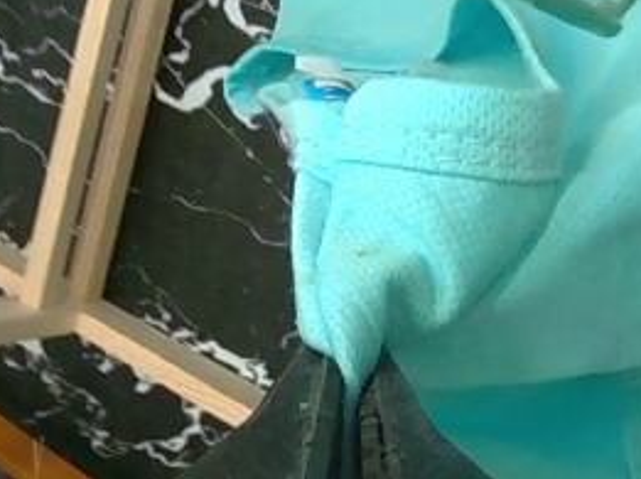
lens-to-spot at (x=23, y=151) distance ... 514 millimeters
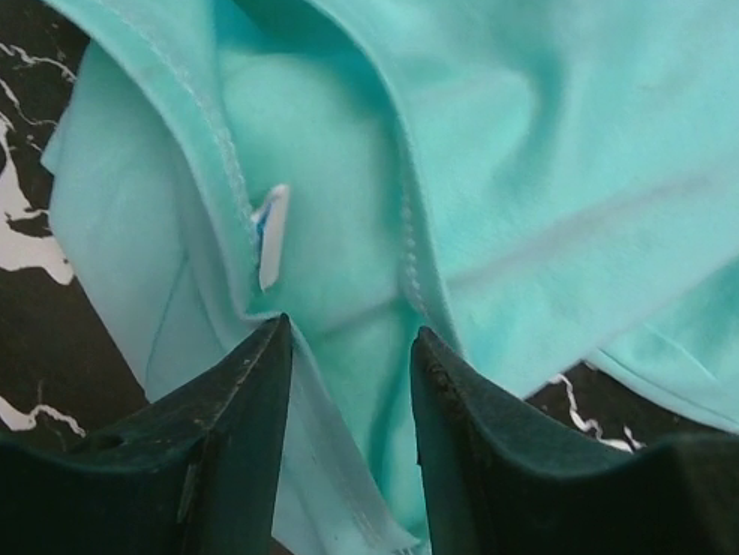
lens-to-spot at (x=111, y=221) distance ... 161 millimeters
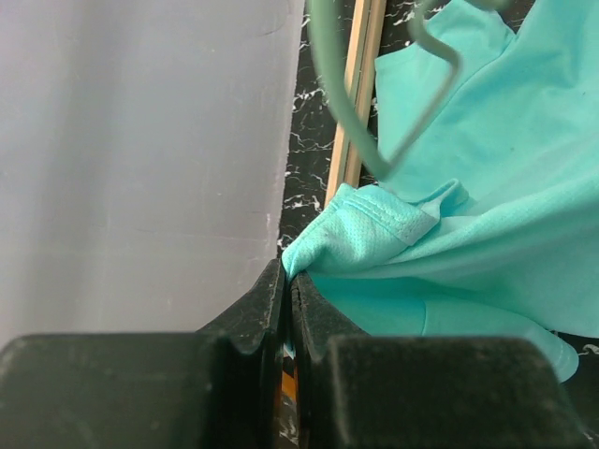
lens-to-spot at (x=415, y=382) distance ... 31 millimeters
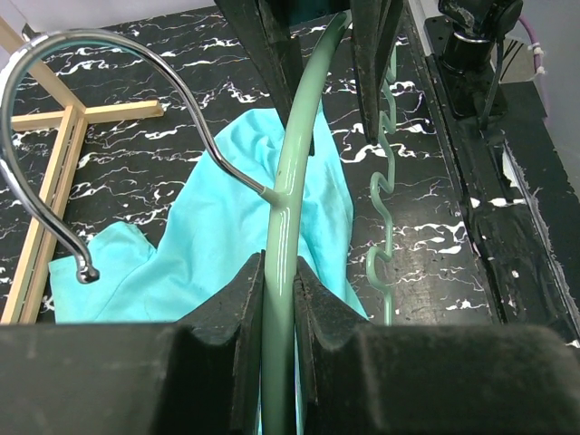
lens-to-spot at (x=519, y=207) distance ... 423 millimeters
